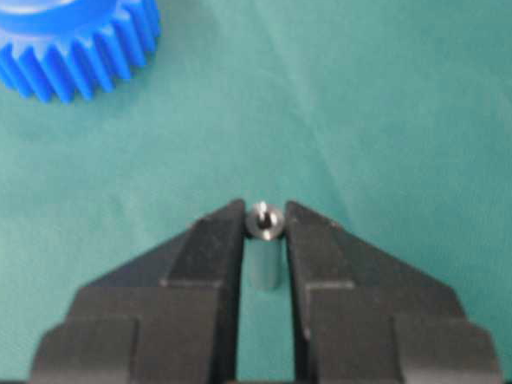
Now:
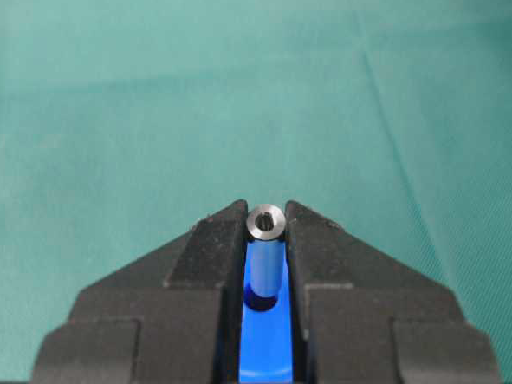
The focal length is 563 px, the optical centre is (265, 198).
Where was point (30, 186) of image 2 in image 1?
out of view
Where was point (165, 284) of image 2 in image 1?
on the gripper
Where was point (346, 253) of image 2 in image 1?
on the gripper
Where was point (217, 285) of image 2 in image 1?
on the gripper
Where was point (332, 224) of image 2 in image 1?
on the gripper
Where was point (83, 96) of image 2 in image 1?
out of view
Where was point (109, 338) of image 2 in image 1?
on the gripper
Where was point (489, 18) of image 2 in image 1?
out of view
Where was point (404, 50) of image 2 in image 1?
out of view
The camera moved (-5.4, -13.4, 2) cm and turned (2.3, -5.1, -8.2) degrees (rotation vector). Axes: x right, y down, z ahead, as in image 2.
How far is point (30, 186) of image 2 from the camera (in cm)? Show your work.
Same point in image 1: out of view, so can't triangulate
Depth by eye: about 29.6 cm
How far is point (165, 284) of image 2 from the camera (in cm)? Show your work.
Same point in image 1: it moves with the camera, so can't triangulate
Depth by eye: about 9.7 cm
